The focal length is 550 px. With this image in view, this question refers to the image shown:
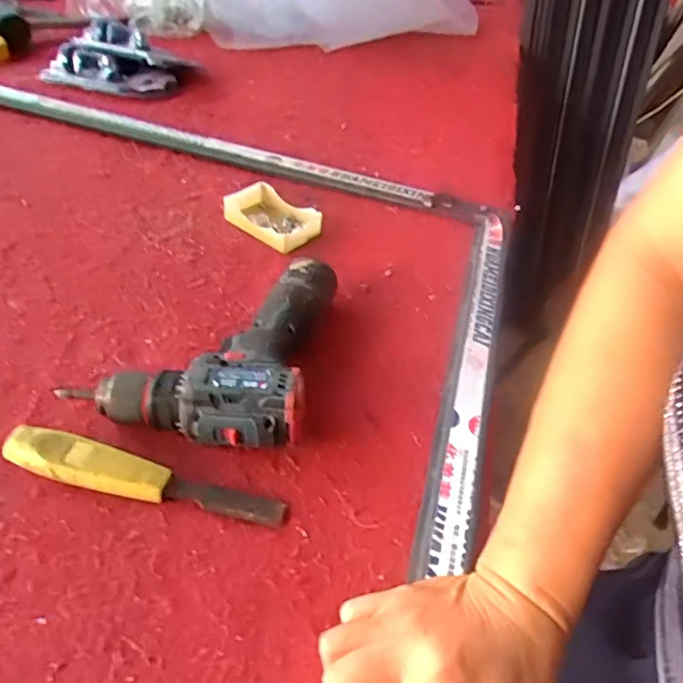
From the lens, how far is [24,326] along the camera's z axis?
494mm

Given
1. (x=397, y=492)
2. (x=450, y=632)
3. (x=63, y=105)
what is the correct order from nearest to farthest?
(x=450, y=632) < (x=397, y=492) < (x=63, y=105)

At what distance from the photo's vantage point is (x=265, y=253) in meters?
0.603

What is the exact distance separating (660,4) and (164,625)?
1.625m

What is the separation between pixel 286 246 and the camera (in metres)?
0.607

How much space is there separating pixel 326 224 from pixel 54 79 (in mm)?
588

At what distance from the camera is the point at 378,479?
0.415m

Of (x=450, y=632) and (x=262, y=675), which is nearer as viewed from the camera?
(x=450, y=632)

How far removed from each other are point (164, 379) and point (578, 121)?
1.386 metres

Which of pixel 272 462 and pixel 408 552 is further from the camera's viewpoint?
pixel 272 462

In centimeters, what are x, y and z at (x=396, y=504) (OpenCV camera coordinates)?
(4.0, 11.8, 39.8)

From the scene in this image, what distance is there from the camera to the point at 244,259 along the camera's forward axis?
1.939ft

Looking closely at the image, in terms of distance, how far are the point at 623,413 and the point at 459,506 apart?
0.141 m

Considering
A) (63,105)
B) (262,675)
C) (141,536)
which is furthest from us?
(63,105)

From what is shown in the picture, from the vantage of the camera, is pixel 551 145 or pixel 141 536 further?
pixel 551 145

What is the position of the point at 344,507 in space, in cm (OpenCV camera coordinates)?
(0.2, 11.8, 39.3)

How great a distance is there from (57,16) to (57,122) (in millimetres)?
554

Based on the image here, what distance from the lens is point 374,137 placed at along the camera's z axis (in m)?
0.863

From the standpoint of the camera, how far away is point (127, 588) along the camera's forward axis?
0.338 m

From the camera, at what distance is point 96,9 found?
46.39 inches

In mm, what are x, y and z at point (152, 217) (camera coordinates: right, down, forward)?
(-219, -143, 640)

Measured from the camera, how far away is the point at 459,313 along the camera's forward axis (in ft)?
1.825

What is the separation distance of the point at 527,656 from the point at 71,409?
35.4 cm
